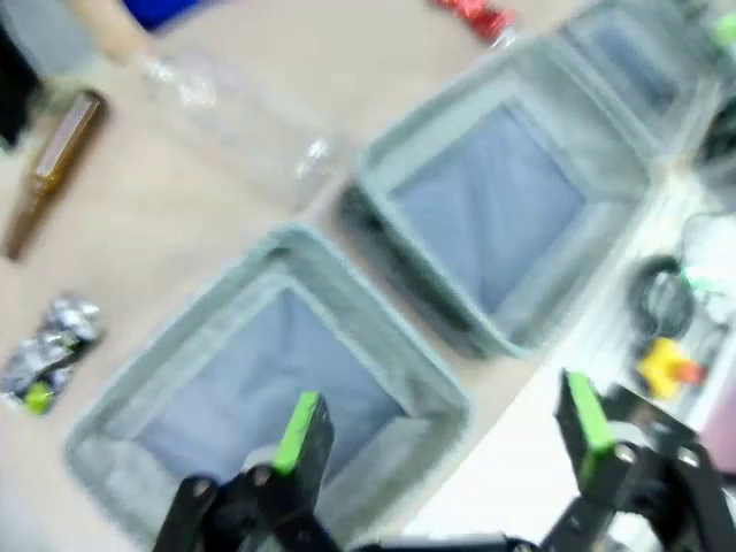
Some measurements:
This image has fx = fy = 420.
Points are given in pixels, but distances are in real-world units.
Report the point-to-point distance between pixel x=699, y=363 and pixel x=460, y=299.
665 mm or so.
I wonder if pixel x=85, y=267 is further away from the camera than pixel x=592, y=201.
No.
Tell me the distance from the viewpoint to pixel x=523, y=20.
Depth: 508 mm.
Work out how far pixel x=409, y=161 is from pixel x=523, y=20.
About 351 mm.
